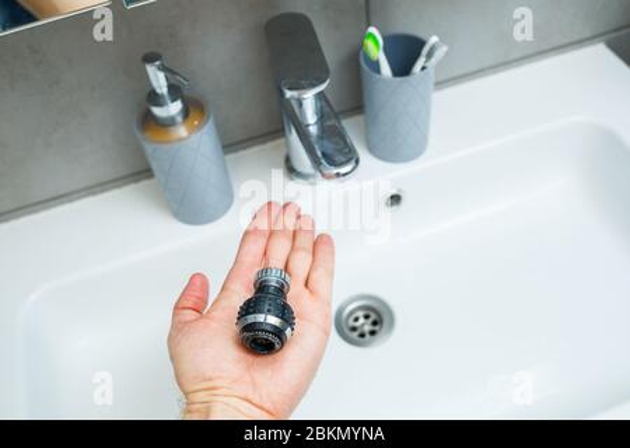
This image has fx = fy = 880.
Prompt: would the soap dispenser be more than 10 cm across
(yes/no)
Response: no

Prompt: Can I get the width of the drain strainer? Measure in centimetres. Roughly is fine. Number only.
Response: 6

Prompt: What's the actual width across the faucet spout? Measure in centimetres. Roughly is fine. Number only.
Response: 4

Prompt: What's the camera's distance to the faucet spout? Measure in centimetres. Roughly is fine. Number only.
Response: 80

Prompt: If you measured the grey ceramic cup @ (398, 101) with a tape, what would you get along its longest side? Measure in centimetres. Roughly is fine. Number only.
Response: 12

Prompt: How far apart, point to point, are the grey ceramic cup @ (398, 101) and the toothbrush @ (377, 51)? Measure in centimetres. Roughly is fine. Number only.
Response: 6

Prompt: Is the grey ceramic cup @ (398, 101)'s width under 9.7 cm? (yes/no)
Response: yes

